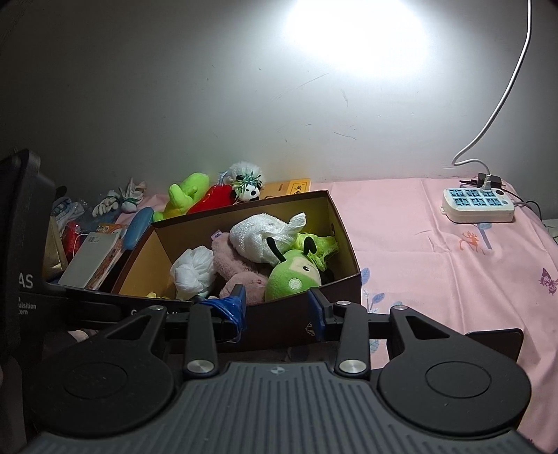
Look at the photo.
Where in the image can you see a pink sheet?
Answer: 436,262
Find the power strip and give the pixel.
Answer: 478,204
Can you see the box?
Answer: yes
